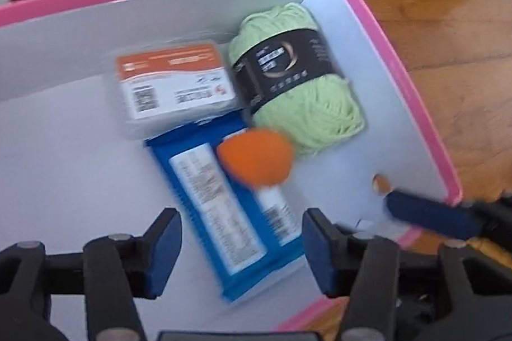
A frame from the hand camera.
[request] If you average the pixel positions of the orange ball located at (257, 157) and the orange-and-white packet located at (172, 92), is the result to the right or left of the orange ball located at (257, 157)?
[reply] Left.
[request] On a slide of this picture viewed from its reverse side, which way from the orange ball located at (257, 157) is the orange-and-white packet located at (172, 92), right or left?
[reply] Right.
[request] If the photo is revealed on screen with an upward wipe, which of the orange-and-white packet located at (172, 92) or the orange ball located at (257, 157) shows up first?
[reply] The orange ball.
